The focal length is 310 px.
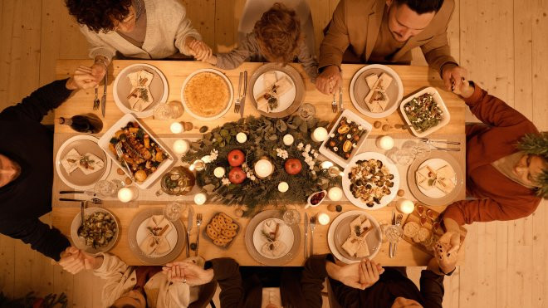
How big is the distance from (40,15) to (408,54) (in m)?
3.55

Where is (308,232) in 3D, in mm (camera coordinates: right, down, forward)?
(225, 510, 2033)

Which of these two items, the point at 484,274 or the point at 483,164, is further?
the point at 484,274

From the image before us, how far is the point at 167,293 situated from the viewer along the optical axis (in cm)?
200

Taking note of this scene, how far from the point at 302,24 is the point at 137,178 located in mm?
1548

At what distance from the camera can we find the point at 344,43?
220cm

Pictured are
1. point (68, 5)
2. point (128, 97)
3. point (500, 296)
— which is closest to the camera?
point (68, 5)

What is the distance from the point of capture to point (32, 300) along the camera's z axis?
287cm

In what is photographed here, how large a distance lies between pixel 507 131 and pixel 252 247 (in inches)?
73.8

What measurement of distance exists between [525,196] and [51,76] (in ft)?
13.8

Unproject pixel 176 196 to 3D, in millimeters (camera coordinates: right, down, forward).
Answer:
(-639, 277, 2039)

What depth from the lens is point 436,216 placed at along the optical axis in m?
2.05

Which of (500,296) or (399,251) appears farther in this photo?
(500,296)

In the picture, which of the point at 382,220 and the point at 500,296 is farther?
the point at 500,296

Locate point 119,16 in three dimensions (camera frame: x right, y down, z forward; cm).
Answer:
(-86, -77, 174)

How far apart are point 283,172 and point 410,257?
1.01 metres

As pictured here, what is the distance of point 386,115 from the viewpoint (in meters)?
2.08

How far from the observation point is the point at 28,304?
285 cm

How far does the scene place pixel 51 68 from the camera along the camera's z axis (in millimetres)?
3158

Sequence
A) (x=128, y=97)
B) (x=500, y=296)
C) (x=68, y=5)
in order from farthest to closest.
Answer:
1. (x=500, y=296)
2. (x=128, y=97)
3. (x=68, y=5)

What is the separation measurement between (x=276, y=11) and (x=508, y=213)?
79.6 inches

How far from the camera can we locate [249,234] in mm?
2004

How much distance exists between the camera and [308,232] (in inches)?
80.0
